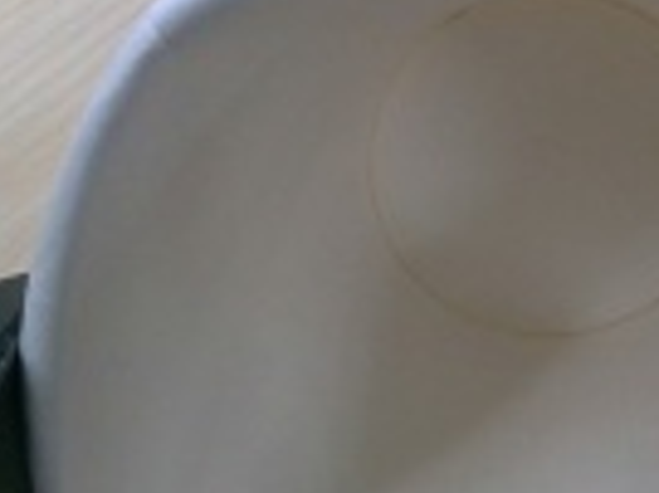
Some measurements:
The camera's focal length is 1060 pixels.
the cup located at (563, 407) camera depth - 12.9 centimeters.
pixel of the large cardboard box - No large cardboard box in view.
